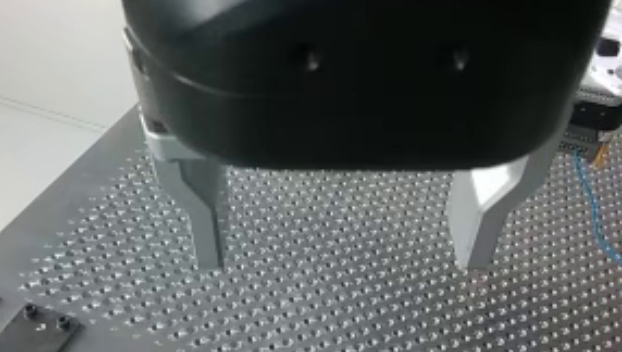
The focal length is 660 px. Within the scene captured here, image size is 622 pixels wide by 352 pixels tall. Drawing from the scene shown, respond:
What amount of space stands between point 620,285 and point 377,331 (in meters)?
0.28

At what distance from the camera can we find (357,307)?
611 millimetres

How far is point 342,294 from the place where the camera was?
0.62 meters

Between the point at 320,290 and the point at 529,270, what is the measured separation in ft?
0.76

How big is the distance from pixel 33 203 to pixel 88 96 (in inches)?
54.55

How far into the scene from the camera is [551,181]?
2.759 ft

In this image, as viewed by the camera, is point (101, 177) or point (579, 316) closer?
point (579, 316)

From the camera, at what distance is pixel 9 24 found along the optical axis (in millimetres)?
1899

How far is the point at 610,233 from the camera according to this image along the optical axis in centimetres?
76.7

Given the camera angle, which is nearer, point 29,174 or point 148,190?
point 148,190

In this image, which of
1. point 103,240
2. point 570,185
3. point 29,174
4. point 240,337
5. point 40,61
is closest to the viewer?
point 240,337

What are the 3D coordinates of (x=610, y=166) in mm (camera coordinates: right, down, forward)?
(396, -12, 893)

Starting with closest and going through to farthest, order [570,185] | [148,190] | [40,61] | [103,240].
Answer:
[103,240] → [148,190] → [570,185] → [40,61]

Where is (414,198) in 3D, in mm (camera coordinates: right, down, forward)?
(119, 27, 764)

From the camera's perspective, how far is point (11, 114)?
2038 mm

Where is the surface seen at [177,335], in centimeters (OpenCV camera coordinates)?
(-11.3, 13.5, 55.1)

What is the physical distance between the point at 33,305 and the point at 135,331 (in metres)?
0.09

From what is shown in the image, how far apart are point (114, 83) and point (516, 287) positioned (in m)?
1.51

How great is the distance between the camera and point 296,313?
592mm

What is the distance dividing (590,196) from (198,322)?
52.0cm

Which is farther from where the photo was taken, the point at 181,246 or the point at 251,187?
the point at 251,187

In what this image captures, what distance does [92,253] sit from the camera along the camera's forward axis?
0.61 metres

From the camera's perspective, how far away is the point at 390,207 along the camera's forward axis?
2.441 ft
